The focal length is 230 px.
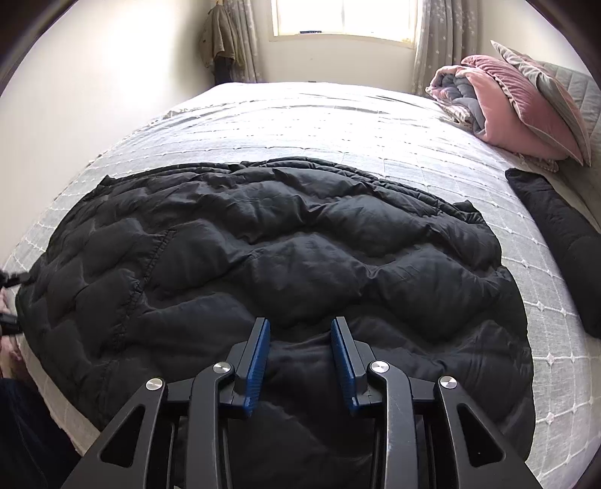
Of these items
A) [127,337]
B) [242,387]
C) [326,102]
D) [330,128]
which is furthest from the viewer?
[326,102]

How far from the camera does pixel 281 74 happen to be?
1643 millimetres

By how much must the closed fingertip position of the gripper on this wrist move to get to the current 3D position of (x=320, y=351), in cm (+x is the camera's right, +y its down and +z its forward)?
(0.8, 0.5, -2.0)

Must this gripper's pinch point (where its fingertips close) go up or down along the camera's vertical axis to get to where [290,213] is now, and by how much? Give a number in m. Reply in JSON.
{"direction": "up", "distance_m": 0.075}

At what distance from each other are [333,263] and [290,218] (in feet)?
0.17

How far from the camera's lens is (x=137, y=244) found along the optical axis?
0.16 m

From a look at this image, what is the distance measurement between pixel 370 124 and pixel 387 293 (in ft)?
1.89

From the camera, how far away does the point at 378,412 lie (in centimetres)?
6.2

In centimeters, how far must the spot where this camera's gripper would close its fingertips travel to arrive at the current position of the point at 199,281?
7.5

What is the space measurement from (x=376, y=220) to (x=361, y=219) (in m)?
0.01

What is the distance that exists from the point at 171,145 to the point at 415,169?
650mm

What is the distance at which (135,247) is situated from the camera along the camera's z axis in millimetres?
156

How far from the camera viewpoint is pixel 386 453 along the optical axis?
4.0 cm

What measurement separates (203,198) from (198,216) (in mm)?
18

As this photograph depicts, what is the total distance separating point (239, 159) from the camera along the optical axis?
0.41 meters

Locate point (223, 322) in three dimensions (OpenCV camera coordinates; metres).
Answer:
(-0.044, 0.031, 0.123)

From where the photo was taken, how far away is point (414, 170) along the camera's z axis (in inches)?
13.66

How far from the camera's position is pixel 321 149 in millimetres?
410

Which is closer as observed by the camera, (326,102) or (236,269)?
(236,269)

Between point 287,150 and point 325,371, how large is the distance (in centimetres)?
42.7

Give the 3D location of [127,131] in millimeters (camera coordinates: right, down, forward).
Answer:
(-1286, -1000, 1130)

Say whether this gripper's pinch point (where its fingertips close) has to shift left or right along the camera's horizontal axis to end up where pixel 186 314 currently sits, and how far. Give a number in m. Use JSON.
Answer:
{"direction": "left", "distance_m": 0.069}

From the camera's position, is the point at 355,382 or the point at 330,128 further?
the point at 330,128

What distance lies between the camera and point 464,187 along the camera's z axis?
0.32 m

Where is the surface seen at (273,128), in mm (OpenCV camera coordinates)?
(-73, -359, 524)

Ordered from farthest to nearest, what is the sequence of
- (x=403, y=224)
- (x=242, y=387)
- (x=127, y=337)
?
(x=403, y=224) → (x=127, y=337) → (x=242, y=387)

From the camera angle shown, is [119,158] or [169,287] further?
[119,158]
